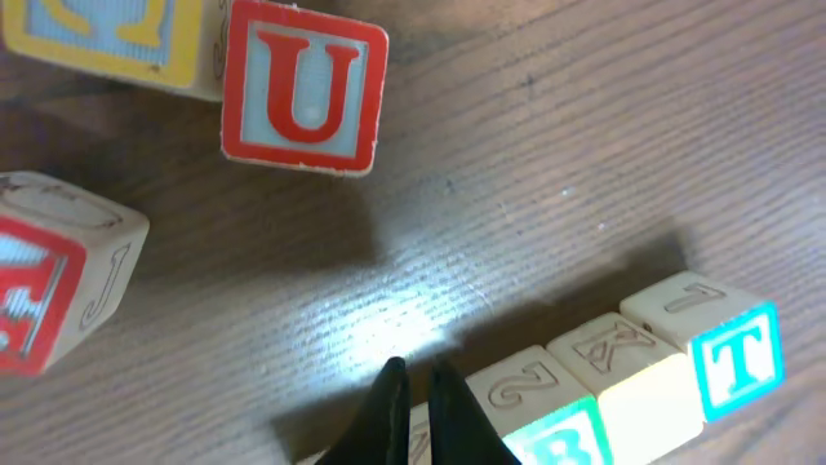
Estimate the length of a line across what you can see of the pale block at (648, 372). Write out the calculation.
Physical span ~ 2.8 cm
Edges: (598, 403), (682, 353)
Span in the image = sqrt((682 - 598)**2 + (403 - 353)**2) = 98 px
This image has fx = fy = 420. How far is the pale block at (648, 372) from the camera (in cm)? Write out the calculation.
Depth = focal length * physical span / span in the image = 420 * 2.8 / 98 = 12.0 cm
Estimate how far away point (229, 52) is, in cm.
7.7
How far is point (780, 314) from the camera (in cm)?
16.3
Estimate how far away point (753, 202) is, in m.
0.15
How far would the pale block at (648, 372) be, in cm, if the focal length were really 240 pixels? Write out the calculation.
Depth = focal length * physical span / span in the image = 240 * 2.8 / 98 = 6.9 cm
